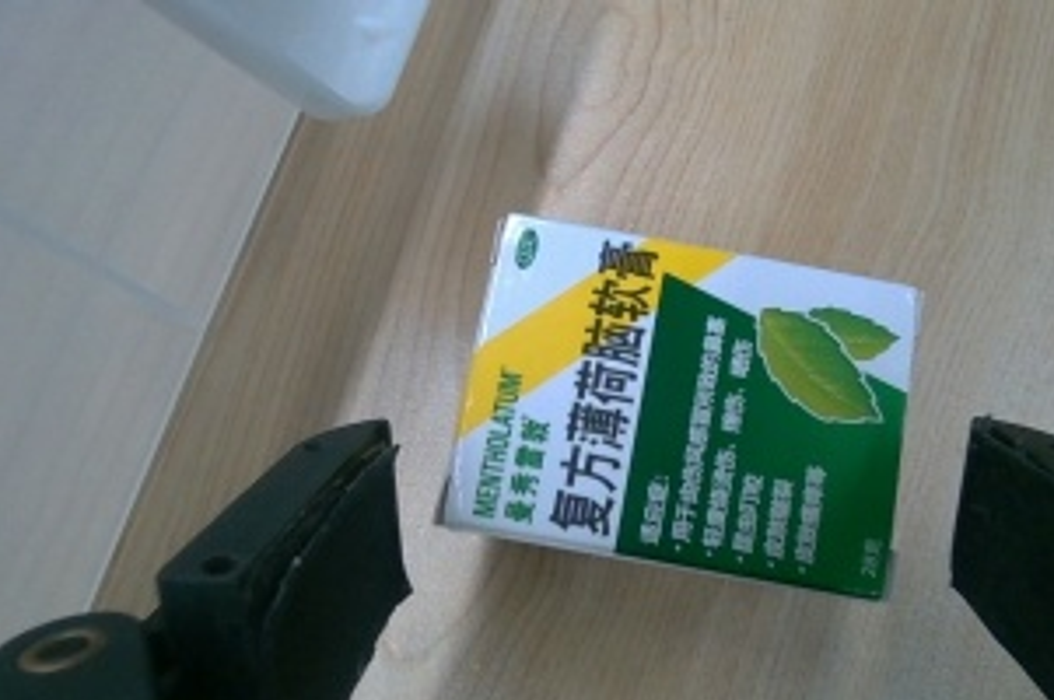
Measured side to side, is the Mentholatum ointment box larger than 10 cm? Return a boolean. False
